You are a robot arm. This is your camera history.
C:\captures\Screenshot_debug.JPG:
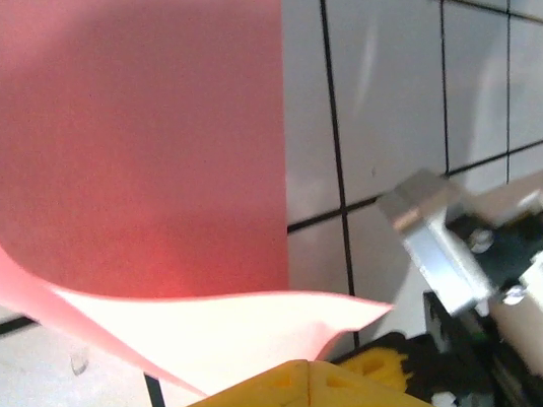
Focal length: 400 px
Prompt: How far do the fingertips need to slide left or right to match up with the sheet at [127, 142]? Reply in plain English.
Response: In the left-right direction, the sheet at [127, 142] is displaced from the claw by 5.1 cm to the left.

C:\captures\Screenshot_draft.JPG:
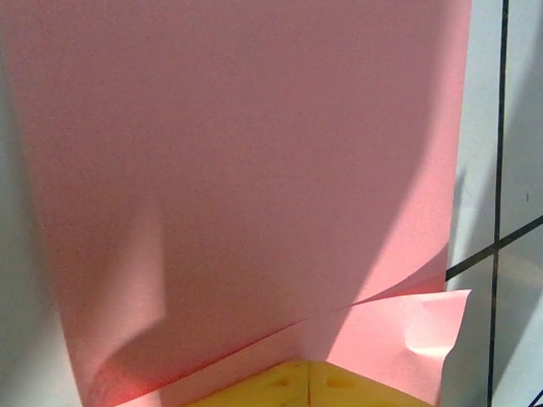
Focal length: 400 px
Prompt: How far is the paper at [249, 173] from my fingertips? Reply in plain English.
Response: The paper at [249, 173] is located 5.0 cm from the end effector's fingertips.

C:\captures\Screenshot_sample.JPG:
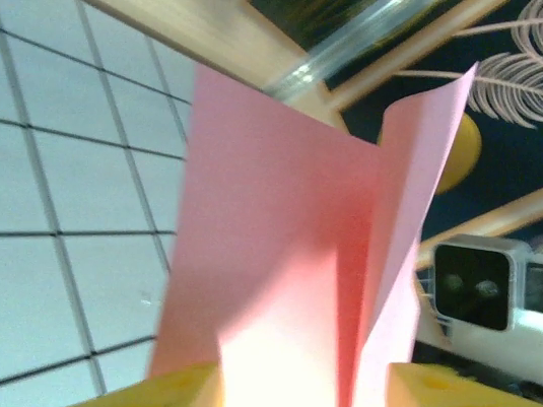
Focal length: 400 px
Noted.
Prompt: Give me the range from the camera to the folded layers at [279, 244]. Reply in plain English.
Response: The range from the camera to the folded layers at [279, 244] is 11.1 cm.

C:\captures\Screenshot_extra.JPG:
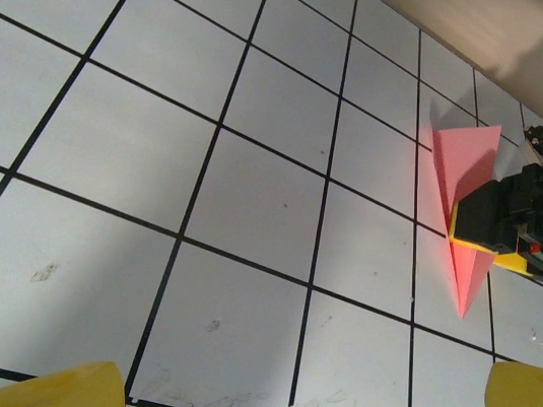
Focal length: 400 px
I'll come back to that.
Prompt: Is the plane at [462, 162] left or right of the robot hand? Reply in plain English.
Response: Relative to my fingers, the plane at [462, 162] is on my right.

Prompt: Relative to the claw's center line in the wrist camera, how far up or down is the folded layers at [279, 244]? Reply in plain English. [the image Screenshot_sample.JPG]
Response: For the arm to point straight at the folded layers at [279, 244], its up/down shift in the gripper's own frame is 2.1 cm up.

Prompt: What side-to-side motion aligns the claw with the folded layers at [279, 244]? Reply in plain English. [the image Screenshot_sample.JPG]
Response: In the left-right direction, the folded layers at [279, 244] is displaced from the claw by 0.7 cm to the left.

